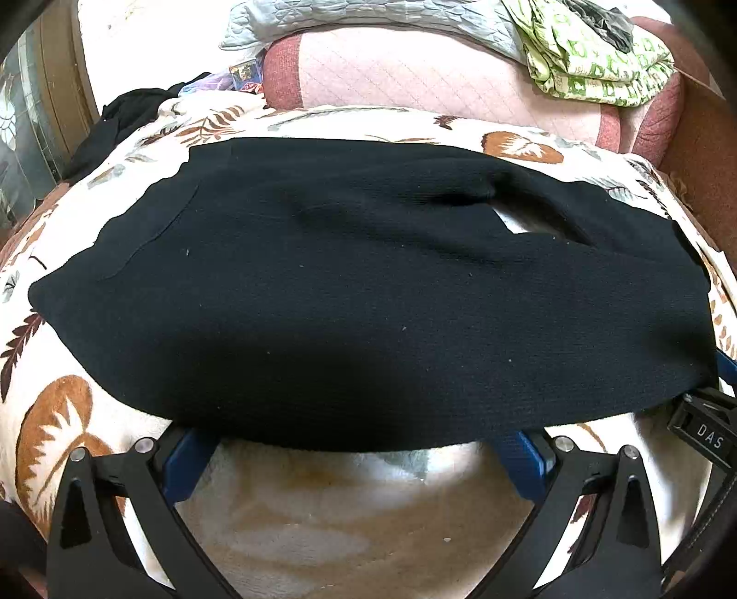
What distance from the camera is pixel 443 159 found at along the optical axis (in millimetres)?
168

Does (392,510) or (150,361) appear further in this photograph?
(150,361)

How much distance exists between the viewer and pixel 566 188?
0.189 metres

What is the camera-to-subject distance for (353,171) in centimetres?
17.6

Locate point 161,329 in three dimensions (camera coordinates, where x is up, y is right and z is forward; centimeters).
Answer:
(-1.3, -8.8, 10.8)

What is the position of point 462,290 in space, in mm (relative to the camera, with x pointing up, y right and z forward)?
(5, 49, 123)

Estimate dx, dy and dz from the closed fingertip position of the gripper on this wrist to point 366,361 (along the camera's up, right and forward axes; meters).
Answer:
(0.013, 0.005, -0.028)

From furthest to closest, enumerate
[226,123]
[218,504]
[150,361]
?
[226,123] > [150,361] > [218,504]

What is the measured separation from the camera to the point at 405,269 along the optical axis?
131mm

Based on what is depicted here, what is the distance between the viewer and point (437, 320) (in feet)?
0.372

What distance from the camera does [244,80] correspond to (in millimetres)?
427

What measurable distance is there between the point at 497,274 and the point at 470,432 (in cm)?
8.0

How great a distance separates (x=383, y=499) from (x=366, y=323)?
2.69 inches

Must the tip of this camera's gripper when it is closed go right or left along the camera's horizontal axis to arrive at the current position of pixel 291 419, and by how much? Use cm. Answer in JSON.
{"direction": "left", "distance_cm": 2.1}

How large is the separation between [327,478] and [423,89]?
559mm

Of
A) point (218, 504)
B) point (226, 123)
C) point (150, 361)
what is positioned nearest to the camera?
point (218, 504)

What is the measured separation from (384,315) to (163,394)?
97 mm

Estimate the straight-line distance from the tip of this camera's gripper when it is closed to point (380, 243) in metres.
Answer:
0.067

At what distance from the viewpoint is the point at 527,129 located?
14.31 inches

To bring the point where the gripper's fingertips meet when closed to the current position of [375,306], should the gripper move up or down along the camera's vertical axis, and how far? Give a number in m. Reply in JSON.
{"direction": "up", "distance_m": 0.033}

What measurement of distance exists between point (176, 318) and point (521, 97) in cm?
60.2

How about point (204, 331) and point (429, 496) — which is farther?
point (204, 331)

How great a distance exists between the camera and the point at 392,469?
0.087 metres

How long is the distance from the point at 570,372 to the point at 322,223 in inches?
5.72

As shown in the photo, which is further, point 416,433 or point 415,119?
point 415,119

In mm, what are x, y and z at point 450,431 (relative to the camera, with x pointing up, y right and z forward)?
(-44, 33, 86)

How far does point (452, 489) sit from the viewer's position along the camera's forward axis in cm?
8.0
